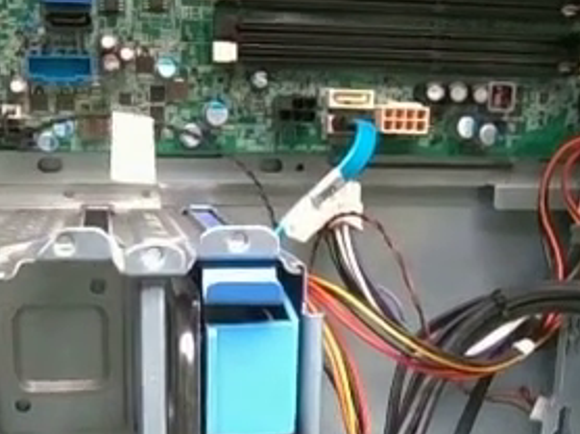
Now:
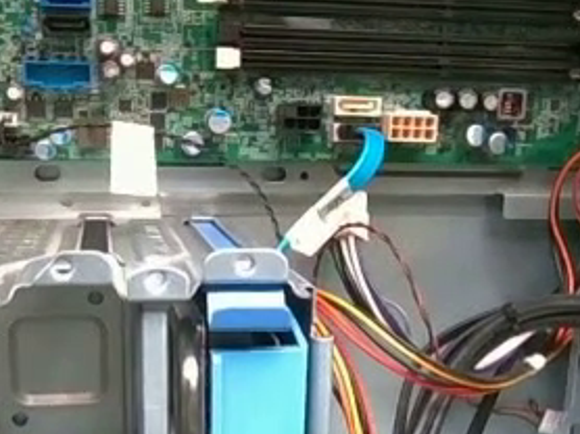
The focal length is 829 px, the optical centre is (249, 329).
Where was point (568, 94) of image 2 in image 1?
[557, 87]
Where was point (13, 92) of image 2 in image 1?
[16, 86]
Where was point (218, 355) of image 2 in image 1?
[212, 328]
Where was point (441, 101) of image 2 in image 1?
[432, 94]
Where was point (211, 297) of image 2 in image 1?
[206, 272]
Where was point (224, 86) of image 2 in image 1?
[221, 79]
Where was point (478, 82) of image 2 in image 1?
[469, 75]
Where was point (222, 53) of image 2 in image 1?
[219, 47]
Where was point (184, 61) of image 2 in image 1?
[183, 55]
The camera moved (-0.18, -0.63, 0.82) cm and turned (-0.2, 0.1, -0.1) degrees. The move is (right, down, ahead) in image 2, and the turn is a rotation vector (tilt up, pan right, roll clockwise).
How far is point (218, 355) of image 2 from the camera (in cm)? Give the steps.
Same point in image 1: (212, 328)
Lens distortion: small
Corrected for the turn = (212, 328) rotated by (0.2, -0.1, 0.1) degrees = (211, 325)
Disparity in y = 325 - 355 = -30 px
Pixels from centre = 325 - 329 = -4 px
Depth = (focal length · move down - pixels from centre · move ahead) / disparity = (829 · (-0.63) - (-4) · 0.82) / (-30) = (-522.27 - (-3.28)) / (-30) = -518.99 / (-30) = 17.3 cm
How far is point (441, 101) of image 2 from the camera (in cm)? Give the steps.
Same point in image 1: (432, 94)
Lens distortion: small
Corrected for the turn = (432, 94) rotated by (0.2, -0.1, 0.1) degrees = (431, 91)
Disparity in x = 431 - 441 = -10 px
Pixels from centre = 431 - 249 = 182 px
Depth = (focal length · move right - pixels from centre · move ahead) / disparity = (829 · (-0.18) - 182 · 0.82) / (-10) = (-149.22 - 149.24) / (-10) = -298.46 / (-10) = 29.8 cm
